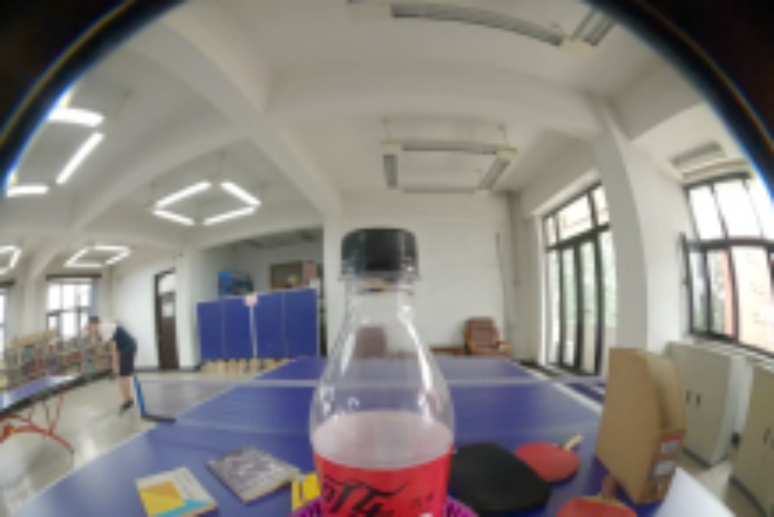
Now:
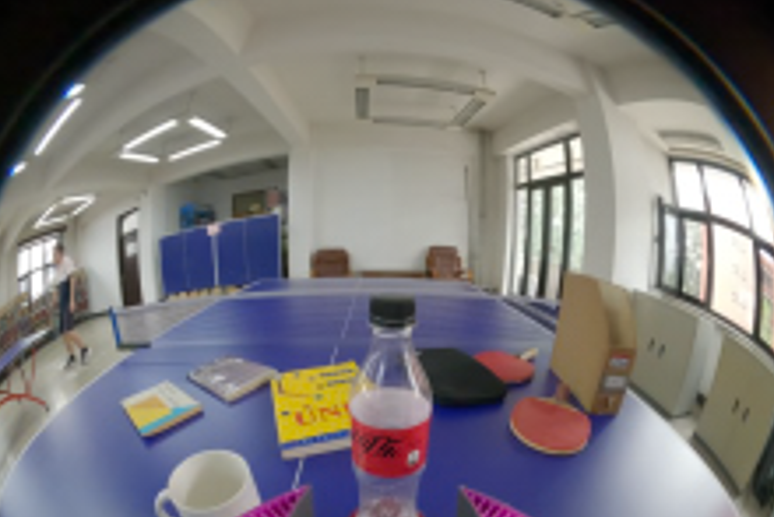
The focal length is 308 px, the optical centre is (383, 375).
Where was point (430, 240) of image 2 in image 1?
[467, 313]
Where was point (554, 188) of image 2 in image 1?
[582, 244]
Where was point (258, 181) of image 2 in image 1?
[295, 252]
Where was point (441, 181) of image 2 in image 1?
[473, 250]
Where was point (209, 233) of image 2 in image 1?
[247, 303]
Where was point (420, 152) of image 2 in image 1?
[451, 222]
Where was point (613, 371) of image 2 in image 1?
[663, 457]
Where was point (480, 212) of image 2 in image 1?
[513, 280]
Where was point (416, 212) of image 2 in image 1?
[451, 284]
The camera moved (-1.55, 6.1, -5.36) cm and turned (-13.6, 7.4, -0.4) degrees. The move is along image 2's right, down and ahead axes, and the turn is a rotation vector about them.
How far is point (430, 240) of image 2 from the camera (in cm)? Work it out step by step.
In image 1: (467, 313)
Lens distortion: too large to triangulate
Depth by eye ≈ 563.6 cm
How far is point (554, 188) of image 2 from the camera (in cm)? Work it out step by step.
In image 1: (582, 244)
Lens distortion: too large to triangulate
Depth by eye ≈ 343.6 cm
